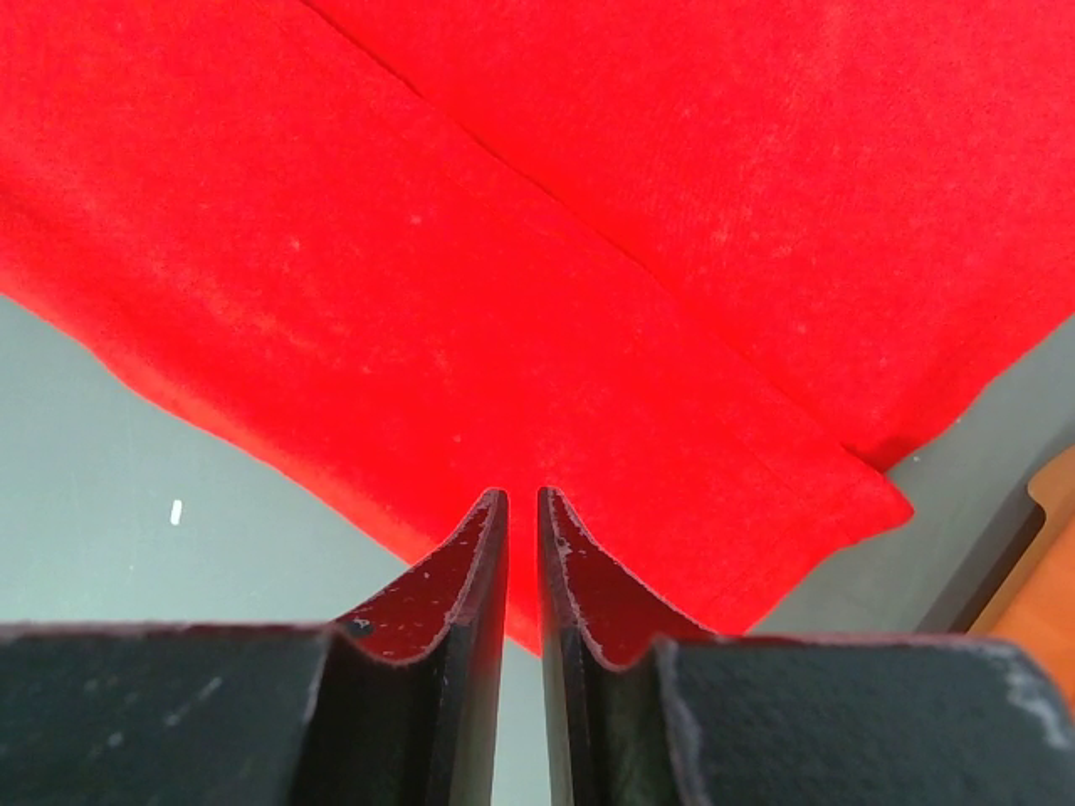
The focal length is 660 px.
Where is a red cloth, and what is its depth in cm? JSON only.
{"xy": [289, 247], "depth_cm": 17.9}
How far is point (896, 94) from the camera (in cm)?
18.7
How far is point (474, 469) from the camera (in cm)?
20.5
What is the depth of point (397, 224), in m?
0.180
